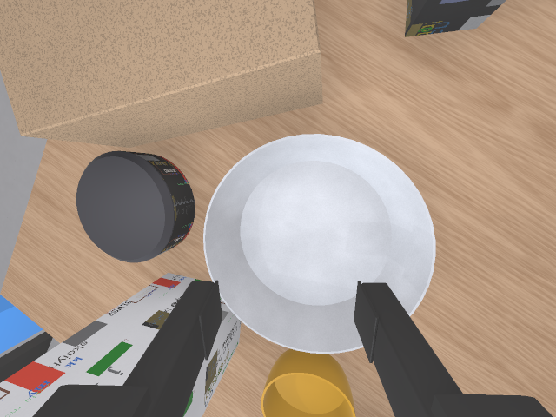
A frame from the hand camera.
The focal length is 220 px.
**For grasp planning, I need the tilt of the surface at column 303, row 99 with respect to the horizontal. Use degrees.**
90

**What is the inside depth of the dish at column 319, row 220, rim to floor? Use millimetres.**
33

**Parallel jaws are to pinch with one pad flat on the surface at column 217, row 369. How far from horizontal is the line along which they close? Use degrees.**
0

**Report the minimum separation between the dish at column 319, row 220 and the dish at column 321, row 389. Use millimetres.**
24

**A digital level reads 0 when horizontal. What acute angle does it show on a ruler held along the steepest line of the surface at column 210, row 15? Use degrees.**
0

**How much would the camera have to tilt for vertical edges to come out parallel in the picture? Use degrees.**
75

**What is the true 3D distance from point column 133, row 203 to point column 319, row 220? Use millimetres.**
135

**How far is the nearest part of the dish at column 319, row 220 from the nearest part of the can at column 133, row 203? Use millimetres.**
27

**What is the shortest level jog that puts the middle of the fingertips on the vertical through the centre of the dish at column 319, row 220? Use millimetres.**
10

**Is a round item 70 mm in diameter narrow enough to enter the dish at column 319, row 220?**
Yes

